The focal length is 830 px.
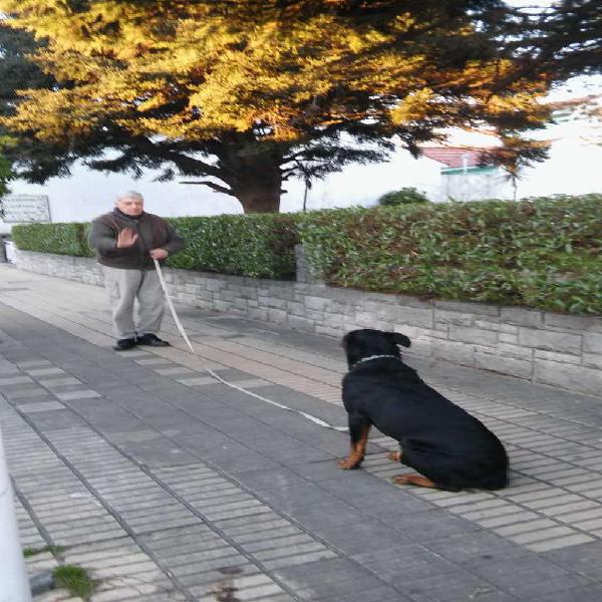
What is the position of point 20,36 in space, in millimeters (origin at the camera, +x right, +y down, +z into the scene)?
(-5418, -5108, 15992)

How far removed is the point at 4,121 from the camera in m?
14.9

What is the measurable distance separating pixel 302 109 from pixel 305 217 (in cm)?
352

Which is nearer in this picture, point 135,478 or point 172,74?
point 135,478

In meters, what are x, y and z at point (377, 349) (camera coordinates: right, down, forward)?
(0.46, 0.29, 4.98)

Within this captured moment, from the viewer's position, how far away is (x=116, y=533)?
3.93 m

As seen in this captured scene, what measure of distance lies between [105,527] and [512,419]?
126 inches

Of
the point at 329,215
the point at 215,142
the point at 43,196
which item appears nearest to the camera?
the point at 329,215

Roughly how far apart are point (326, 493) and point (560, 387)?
3.20m

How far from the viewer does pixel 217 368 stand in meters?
8.27

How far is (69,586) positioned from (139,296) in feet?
21.7

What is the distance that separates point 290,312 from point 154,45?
13.6 feet

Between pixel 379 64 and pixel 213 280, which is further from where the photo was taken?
pixel 213 280

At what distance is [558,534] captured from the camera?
12.6 feet

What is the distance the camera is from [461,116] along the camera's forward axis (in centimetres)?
1264

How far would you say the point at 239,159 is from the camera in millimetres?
16453

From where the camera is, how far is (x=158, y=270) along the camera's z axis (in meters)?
9.67

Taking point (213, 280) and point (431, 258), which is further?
point (213, 280)

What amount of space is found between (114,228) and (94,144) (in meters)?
7.53

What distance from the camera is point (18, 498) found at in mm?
4453

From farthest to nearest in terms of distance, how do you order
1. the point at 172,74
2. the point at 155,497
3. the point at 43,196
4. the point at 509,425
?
the point at 43,196
the point at 172,74
the point at 509,425
the point at 155,497

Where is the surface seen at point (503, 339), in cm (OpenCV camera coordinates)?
(183, 35, 749)

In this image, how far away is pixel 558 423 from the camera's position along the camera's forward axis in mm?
5855
